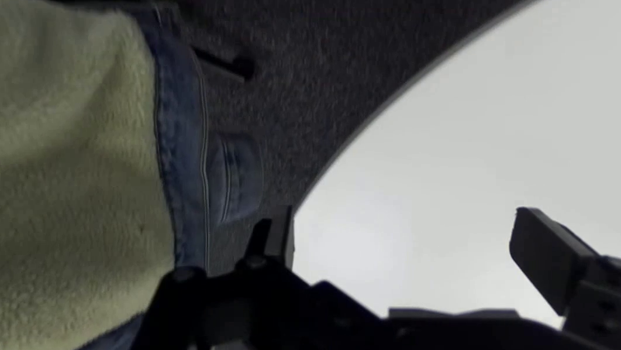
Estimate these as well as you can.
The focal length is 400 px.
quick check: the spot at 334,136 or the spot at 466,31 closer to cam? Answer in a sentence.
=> I'd say the spot at 466,31.
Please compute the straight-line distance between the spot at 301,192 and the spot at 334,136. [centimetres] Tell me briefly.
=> Close to 23.5 centimetres.
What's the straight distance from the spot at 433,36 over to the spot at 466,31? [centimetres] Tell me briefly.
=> Close to 7.9 centimetres.
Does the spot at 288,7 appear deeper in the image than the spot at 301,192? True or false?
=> False
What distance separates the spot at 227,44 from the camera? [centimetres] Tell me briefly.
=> Roughly 110.0 centimetres from the viewpoint.
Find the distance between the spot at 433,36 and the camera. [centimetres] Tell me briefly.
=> About 100.8 centimetres.
